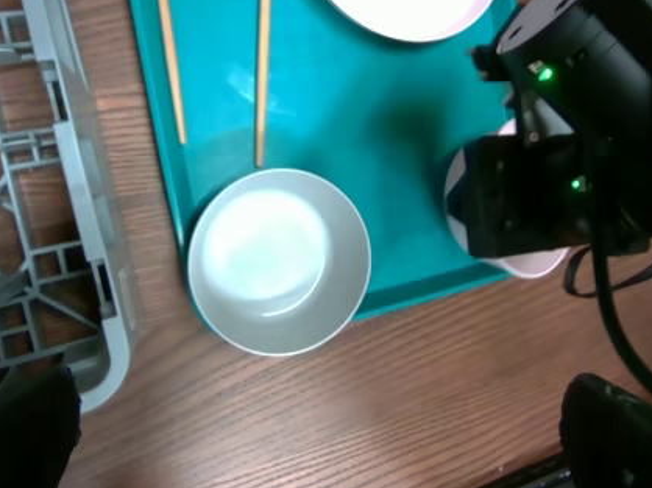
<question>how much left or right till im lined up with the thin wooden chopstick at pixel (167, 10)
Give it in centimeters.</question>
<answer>It's 10.4 centimeters to the left.</answer>
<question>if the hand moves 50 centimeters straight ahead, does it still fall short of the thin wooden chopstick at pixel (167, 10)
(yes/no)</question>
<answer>no</answer>
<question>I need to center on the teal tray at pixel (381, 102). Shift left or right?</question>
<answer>Pretty sure it's right.</answer>
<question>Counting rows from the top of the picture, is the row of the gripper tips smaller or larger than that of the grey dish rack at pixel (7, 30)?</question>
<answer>The row number is larger for the gripper tips.</answer>
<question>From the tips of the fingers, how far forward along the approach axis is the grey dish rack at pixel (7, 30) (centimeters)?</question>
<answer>Something like 24.7 centimeters.</answer>
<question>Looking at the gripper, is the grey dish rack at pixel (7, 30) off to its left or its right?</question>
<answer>From what I can see, left.</answer>
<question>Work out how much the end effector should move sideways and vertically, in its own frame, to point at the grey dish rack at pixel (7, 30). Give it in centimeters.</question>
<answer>It's 18.9 centimeters to the left and 3.8 centimeters up.</answer>
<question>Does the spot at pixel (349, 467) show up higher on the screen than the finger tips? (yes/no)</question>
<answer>No.</answer>
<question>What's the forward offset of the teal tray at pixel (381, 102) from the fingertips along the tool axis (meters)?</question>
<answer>Roughly 0.323 meters ahead of the tips.</answer>
